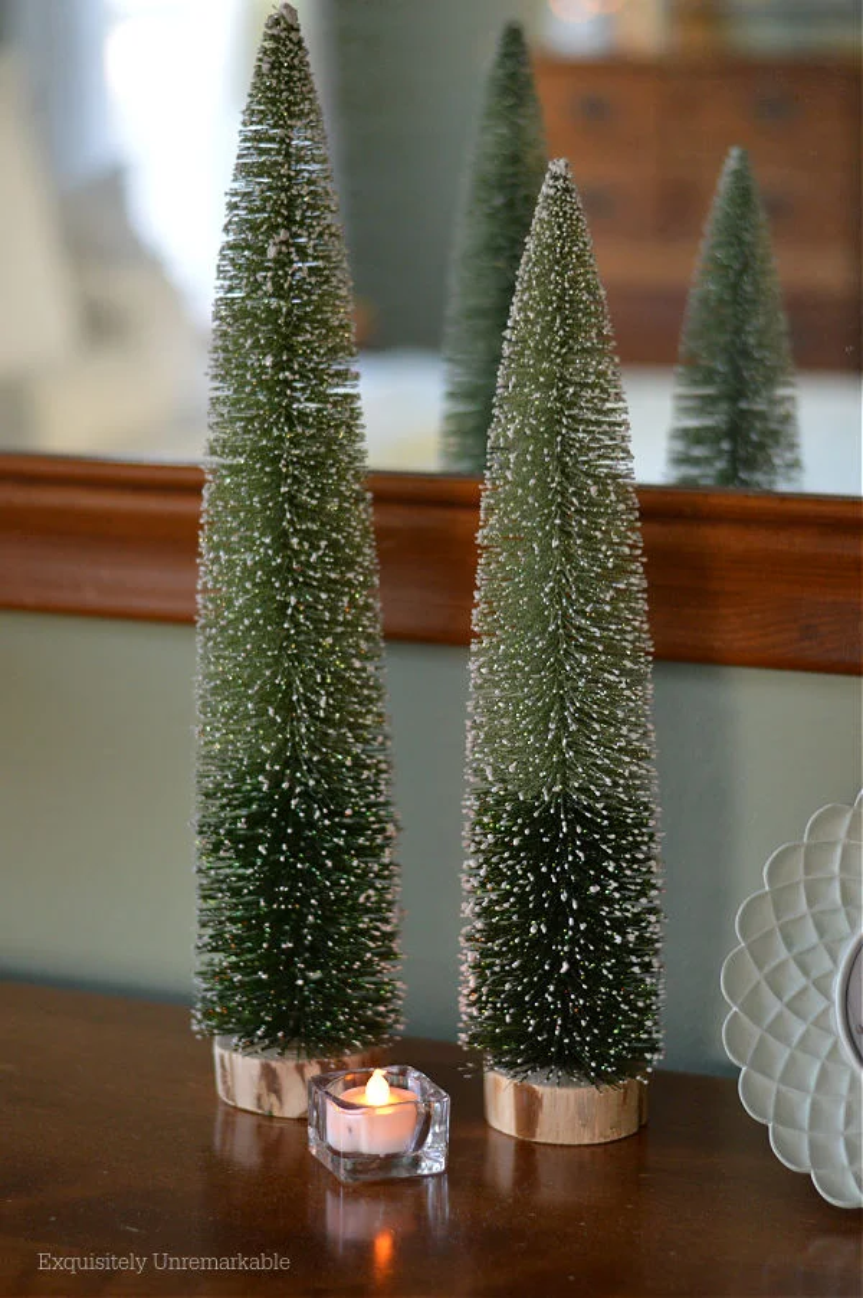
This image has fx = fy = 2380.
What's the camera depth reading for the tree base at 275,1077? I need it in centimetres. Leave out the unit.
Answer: 104.4
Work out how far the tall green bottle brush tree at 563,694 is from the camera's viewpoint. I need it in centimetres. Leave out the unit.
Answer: 98.1
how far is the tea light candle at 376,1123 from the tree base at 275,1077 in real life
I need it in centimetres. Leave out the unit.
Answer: 7.3
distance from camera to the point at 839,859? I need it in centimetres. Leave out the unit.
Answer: 99.4
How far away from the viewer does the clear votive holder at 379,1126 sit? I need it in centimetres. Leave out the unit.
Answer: 98.8
